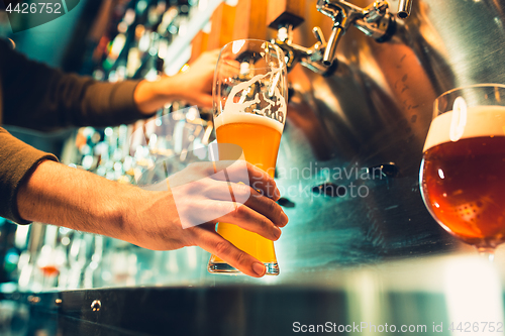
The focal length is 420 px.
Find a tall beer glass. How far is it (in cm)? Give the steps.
Position in the image: (250, 126)
Edge pixels: (238, 271), (253, 39)
Apparent size = √((253 - 238)² + (271 - 39)²) = 232 px
Real size ≈ 23.0 cm
Depth = focal length · real size / apparent size = 420 · 23.0 / 232 = 41.6 cm
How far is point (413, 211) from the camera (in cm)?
48.2
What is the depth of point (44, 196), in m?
0.43
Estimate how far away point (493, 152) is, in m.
0.28
